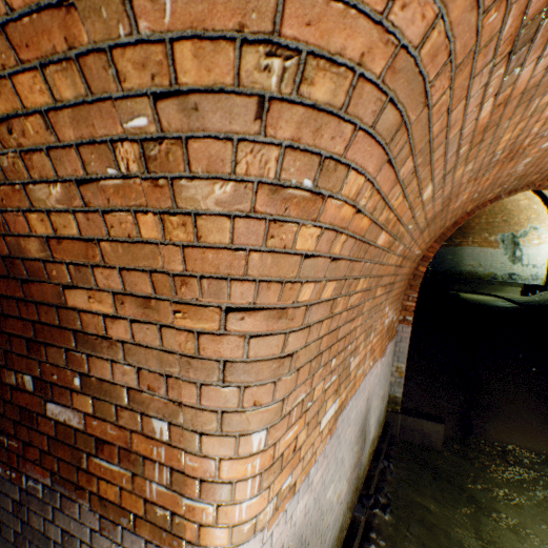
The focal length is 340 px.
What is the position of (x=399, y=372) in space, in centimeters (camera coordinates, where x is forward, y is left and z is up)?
(579, -221, -176)

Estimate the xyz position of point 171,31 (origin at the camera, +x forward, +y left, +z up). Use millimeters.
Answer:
(728, 207, 491)

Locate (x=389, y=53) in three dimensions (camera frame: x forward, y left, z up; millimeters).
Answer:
(813, -267, 505)

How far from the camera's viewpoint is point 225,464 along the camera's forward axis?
1.14 metres

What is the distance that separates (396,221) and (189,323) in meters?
1.34

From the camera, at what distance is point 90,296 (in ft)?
4.06

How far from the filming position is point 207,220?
0.93 meters

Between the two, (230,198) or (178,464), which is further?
(178,464)

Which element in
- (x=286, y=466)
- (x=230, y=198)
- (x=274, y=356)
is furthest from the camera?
(x=286, y=466)

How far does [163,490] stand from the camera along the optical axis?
1.23 meters

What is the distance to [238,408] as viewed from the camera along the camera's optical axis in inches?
43.6

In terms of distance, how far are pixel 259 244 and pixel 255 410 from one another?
1.92ft

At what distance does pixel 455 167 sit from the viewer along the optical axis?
2.20 meters

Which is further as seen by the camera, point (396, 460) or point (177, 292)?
point (396, 460)

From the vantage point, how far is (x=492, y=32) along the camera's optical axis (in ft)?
3.38

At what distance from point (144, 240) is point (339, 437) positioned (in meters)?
2.12

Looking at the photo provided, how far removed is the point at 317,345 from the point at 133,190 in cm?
96

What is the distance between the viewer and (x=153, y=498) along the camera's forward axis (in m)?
1.26

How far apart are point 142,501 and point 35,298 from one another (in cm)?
94

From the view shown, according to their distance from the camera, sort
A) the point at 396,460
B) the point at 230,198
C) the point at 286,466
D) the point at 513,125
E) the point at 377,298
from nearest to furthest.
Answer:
the point at 230,198
the point at 286,466
the point at 513,125
the point at 377,298
the point at 396,460

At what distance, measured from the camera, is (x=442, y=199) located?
2800 millimetres

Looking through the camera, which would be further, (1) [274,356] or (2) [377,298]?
(2) [377,298]

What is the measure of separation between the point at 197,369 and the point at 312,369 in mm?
617
